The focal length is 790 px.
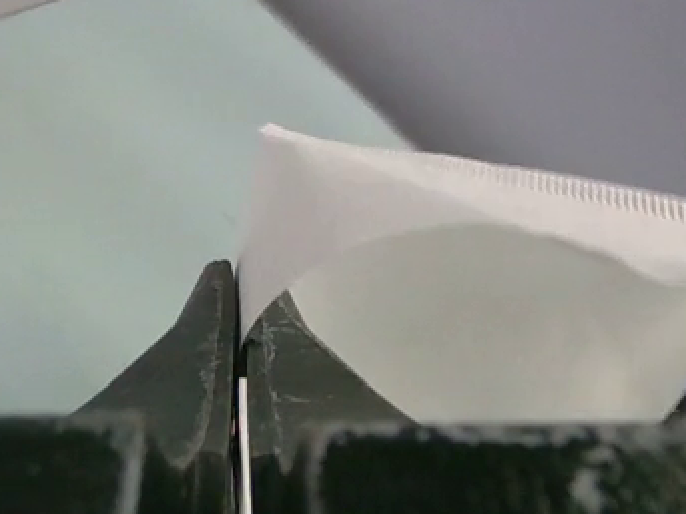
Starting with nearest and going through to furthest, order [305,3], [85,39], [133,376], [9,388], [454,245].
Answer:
[133,376] < [454,245] < [9,388] < [85,39] < [305,3]

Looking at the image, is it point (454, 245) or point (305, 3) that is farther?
point (305, 3)

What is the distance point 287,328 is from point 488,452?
78 mm

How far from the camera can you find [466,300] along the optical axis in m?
0.161

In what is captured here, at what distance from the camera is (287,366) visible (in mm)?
98

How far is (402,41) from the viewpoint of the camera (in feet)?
2.930

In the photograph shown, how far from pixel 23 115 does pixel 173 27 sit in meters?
0.216

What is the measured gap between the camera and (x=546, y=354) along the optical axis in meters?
0.167

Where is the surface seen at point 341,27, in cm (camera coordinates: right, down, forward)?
(-0.2, -27.8, 93.7)

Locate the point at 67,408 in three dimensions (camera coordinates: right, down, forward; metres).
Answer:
(-0.204, 0.112, 0.569)

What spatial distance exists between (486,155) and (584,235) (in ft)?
2.483

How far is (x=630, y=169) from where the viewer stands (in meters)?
0.802

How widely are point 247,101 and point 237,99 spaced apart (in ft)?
0.036

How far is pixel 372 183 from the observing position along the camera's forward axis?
14.7cm

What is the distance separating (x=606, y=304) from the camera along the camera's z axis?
0.163 metres

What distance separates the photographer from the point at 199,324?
0.113 metres

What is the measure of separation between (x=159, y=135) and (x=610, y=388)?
63.4 centimetres

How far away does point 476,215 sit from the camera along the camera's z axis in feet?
0.500

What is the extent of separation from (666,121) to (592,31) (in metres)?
0.108

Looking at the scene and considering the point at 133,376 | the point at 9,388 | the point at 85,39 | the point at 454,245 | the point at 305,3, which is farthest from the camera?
the point at 305,3

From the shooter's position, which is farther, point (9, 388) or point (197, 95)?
point (197, 95)

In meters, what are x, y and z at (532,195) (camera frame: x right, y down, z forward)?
(0.037, -0.012, 0.160)
